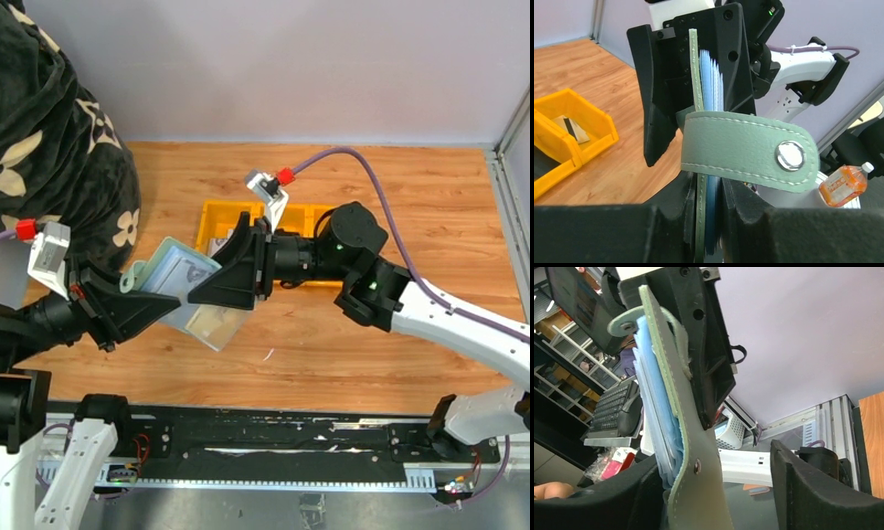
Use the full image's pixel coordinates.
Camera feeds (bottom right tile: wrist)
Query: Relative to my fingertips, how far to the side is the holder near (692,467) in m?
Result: left: 0.013
